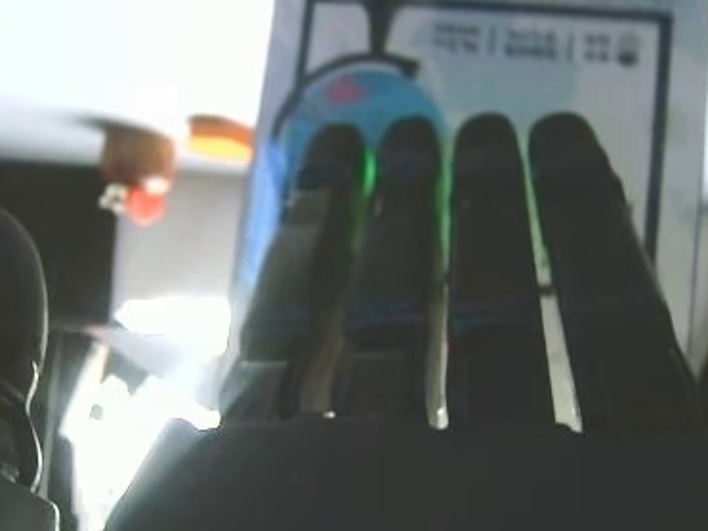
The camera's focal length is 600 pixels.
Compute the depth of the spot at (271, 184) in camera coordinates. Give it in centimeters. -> The spot at (271, 184) is at a depth of 19.5 cm.
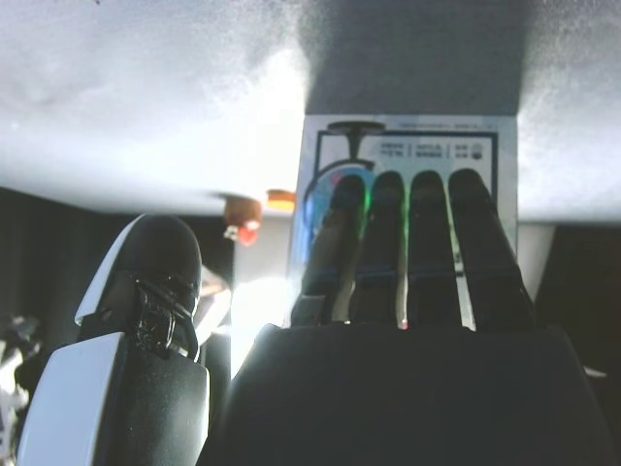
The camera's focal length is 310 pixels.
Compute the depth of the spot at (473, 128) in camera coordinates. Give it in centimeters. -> The spot at (473, 128) is at a depth of 19.5 cm.
